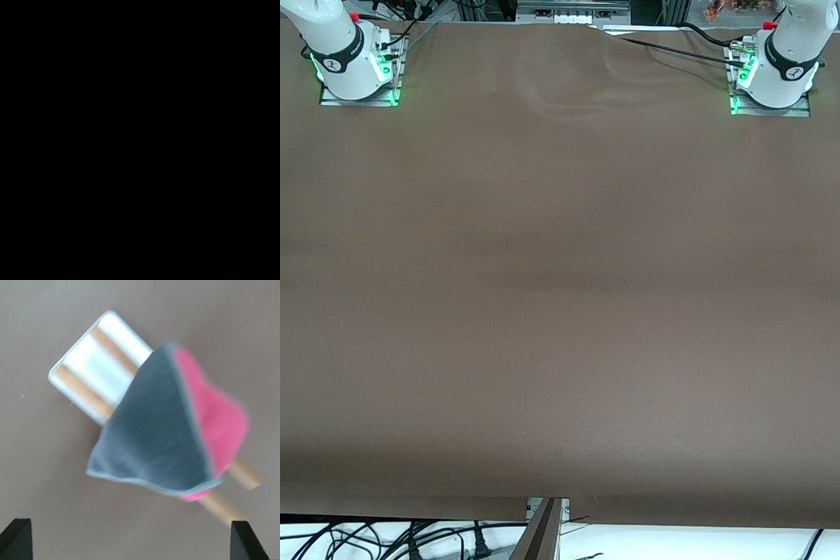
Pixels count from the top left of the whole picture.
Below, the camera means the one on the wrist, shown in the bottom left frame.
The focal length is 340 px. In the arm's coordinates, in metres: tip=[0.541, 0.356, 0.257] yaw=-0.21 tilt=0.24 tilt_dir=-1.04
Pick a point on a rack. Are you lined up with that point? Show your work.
Rack: at (82, 366)
Spot straight below the gripper: (112, 398)
Error right in the image ≈ -0.031 m
Error up in the image ≈ 0.039 m
Image right, in the arm's axes = (cos(yaw), sin(yaw)) = (cos(-0.21), sin(-0.21)) = (0.978, -0.208)
Image up, in the arm's axes = (-sin(yaw), cos(yaw)) = (0.208, 0.978)
Move = error right × image right + error up × image up = -0.031 × (0.978, -0.208) + 0.039 × (0.208, 0.978) = (-0.022, 0.045) m
Target = tip + move = (0.541, 0.356) + (-0.022, 0.045) = (0.519, 0.401) m
Length of the move = √((-0.022)² + 0.045²) = 0.050 m
Lined up (within 0.02 m)? 0.050 ≥ 0.02, so no
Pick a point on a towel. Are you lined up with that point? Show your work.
Towel: at (164, 431)
Spot straight below the gripper: (112, 398)
Error right in the image ≈ 0.042 m
Error up in the image ≈ -0.003 m
Image right, in the arm's axes = (cos(yaw), sin(yaw)) = (cos(-0.21), sin(-0.21)) = (0.978, -0.208)
Image up, in the arm's axes = (-sin(yaw), cos(yaw)) = (0.208, 0.978)
Move = error right × image right + error up × image up = 0.042 × (0.978, -0.208) + (-0.003) × (0.208, 0.978) = (0.040, -0.012) m
Target = tip + move = (0.541, 0.356) + (0.040, -0.012) = (0.581, 0.344) m
Length of the move = √(0.040² + (-0.012)²) = 0.042 m
Lined up (within 0.02 m)? 0.042 ≥ 0.02, so no
